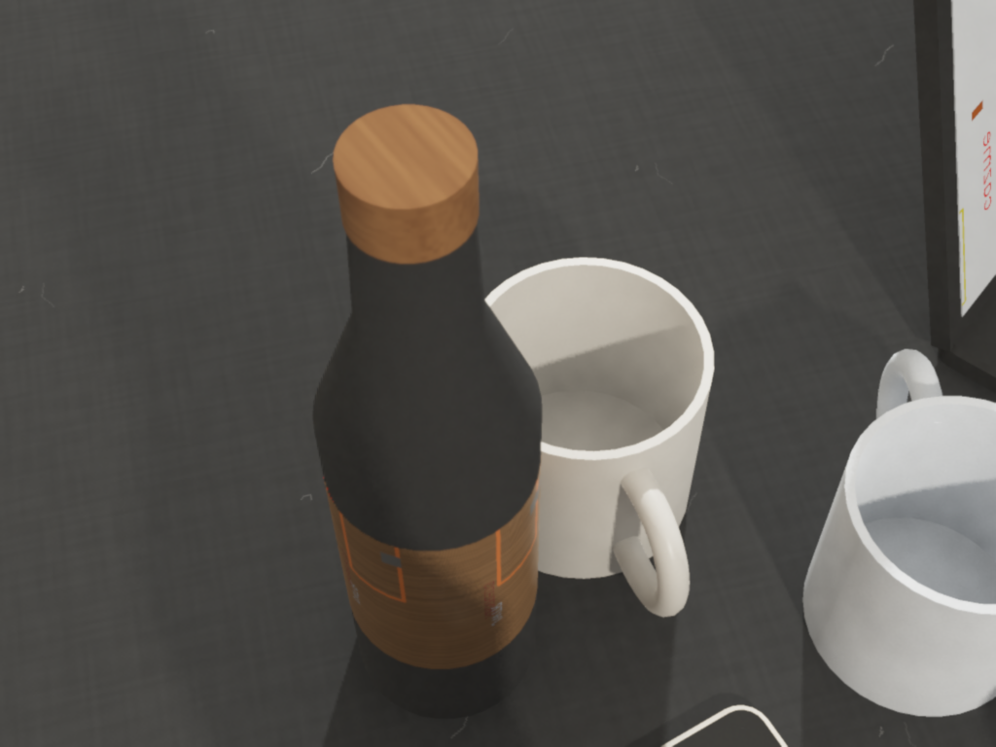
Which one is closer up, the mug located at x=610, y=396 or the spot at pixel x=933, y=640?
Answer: the spot at pixel x=933, y=640
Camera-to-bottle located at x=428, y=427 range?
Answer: approximately 33.7 cm
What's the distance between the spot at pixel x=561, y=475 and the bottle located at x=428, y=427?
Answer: approximately 11.0 cm
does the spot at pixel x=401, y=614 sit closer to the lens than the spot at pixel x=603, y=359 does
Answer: yes
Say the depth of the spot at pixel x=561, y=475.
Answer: approximately 43.8 cm
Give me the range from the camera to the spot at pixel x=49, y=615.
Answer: approximately 48.6 cm
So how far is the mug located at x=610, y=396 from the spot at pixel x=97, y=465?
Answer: approximately 19.2 cm
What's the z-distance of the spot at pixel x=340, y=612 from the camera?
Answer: approximately 48.6 cm
